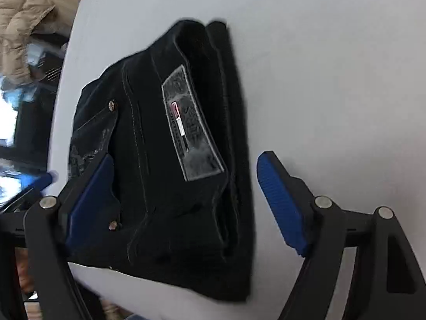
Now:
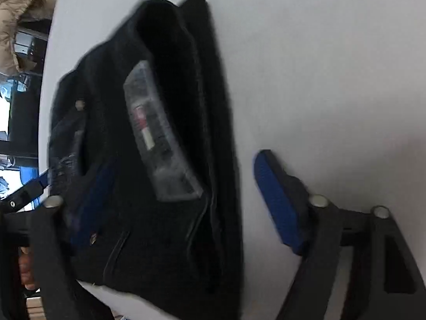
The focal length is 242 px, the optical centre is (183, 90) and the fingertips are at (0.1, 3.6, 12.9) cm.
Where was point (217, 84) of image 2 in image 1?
[235, 90]
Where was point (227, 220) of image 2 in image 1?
[242, 197]
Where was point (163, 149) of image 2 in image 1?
[193, 135]
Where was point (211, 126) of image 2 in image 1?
[231, 118]
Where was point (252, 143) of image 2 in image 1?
[263, 141]
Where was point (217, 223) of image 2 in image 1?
[235, 195]
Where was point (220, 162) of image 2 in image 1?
[237, 148]
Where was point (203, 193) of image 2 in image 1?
[225, 169]
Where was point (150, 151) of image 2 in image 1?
[183, 137]
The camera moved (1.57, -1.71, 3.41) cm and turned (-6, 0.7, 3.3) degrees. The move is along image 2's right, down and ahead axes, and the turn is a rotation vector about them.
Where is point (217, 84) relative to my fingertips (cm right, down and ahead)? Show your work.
In image 1: (235, 90)
Lens distortion: small
With the camera's turn undone = (235, 90) rotated by (6, -0.7, -3.3) degrees = (231, 62)
Parallax in y = 62 − 84 = -22 px
Pixels from centre = 62 − 90 = -28 px
Depth = (focal length × move down − pixels from centre × move ahead) ÷ parallax = (242 × (-1.71) − (-28) × 3.41) ÷ (-22) = (-413.82 − (-95.48)) ÷ (-22) = -318.34 ÷ (-22) = 14.5 cm
Right of the camera = (x − centre x) × depth ÷ focal length = (217 − 183) × 14.5 ÷ 242 = 2.0 cm
Down from the camera = (y − centre y) × depth ÷ focal length = (84 − 90) × 14.5 ÷ 242 = -0.4 cm
From the fingertips = (right, down, depth) − fingertips = (2.0, -0.4, 14.5) − (0.1, 3.6, 12.9) = (1.9, -4.0, 1.6) cm
Would the fingertips close on that exact spot? no
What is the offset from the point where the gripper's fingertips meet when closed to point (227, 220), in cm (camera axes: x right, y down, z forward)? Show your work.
In image 1: (242, 197)
Lens distortion: large, but it has little effect on this depth
With the camera's turn undone = (242, 197) rotated by (6, -0.7, -3.3) degrees = (242, 164)
Parallax in y = 164 − 220 = -56 px
Pixels from centre = 164 − 90 = 74 px
Depth = (focal length × move down − pixels from centre × move ahead) ÷ parallax = (242 × (-1.71) − 74 × 3.41) ÷ (-56) = (-413.82 − 252.34) ÷ (-56) = -666.16 ÷ (-56) = 11.9 cm
Right of the camera ≈ 2.4 cm
Down from the camera ≈ 7.2 cm
From the fingertips = (right, down, depth) − fingertips = (2.4, 7.2, 11.9) − (0.1, 3.6, 12.9) = (2.3, 3.6, -1.0) cm
Would the fingertips close on that exact spot? no
